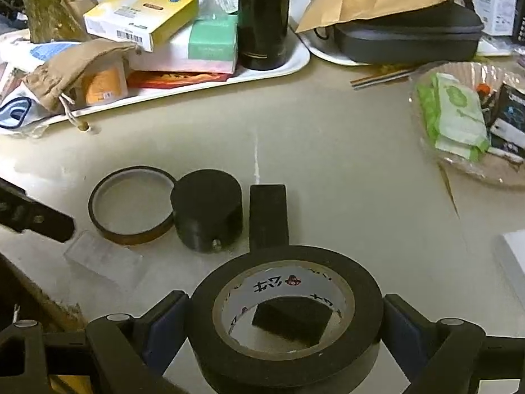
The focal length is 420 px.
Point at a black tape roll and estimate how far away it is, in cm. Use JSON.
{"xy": [299, 381], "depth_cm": 10.0}
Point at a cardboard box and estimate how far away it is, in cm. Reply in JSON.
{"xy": [146, 15], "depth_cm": 44.2}
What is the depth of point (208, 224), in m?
0.315
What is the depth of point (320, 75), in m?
0.535
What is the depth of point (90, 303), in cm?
30.3
